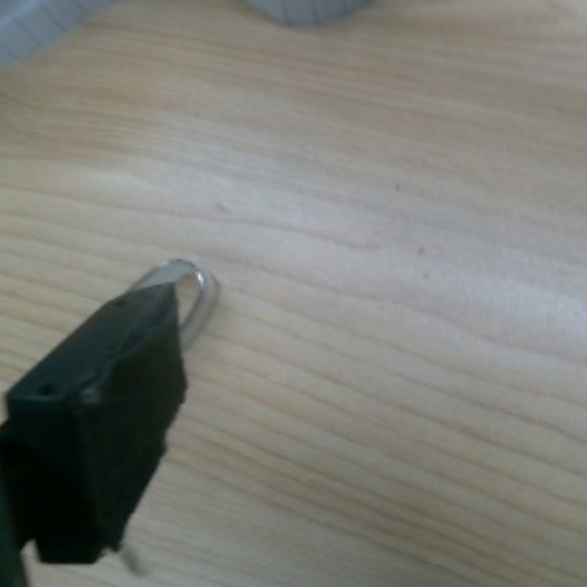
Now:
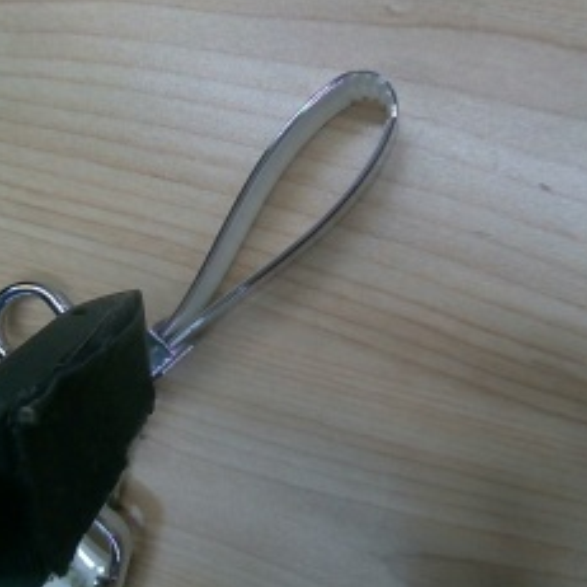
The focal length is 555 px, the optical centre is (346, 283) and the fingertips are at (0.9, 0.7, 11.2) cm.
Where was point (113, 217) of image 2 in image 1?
out of view
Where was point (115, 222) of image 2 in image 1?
out of view
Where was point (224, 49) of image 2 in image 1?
[96, 229]
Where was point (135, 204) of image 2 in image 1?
[14, 344]
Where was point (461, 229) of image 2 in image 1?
[284, 366]
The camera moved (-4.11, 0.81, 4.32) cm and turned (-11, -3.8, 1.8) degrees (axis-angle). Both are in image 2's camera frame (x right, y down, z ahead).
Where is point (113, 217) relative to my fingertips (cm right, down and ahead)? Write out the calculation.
In image 1: out of view, so can't triangulate
Depth by eye ≈ 14.2 cm
Right of the camera = (x - centre x) · depth / focal length = (113 - 346) · 14.2 / 555 = -6.0 cm
Down from the camera = (y - centre y) · depth / focal length = (217 - 283) · 14.2 / 555 = -1.7 cm
From the fingertips = (right, down, depth) - fingertips = (-6.0, -1.7, 14.2) - (0.9, 0.7, 11.2) = (-6.9, -2.4, 3.0) cm
Between the fingers? no
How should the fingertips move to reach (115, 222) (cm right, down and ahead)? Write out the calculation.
In image 1: out of view, so can't triangulate
Depth by eye ≈ 14.2 cm
Right of the camera = (x - centre x) · depth / focal length = (115 - 346) · 14.2 / 555 = -5.9 cm
Down from the camera = (y - centre y) · depth / focal length = (222 - 283) · 14.2 / 555 = -1.6 cm
From the fingertips = (right, down, depth) - fingertips = (-5.9, -1.6, 14.2) - (0.9, 0.7, 11.2) = (-6.8, -2.3, 3.0) cm
Between the fingers? no
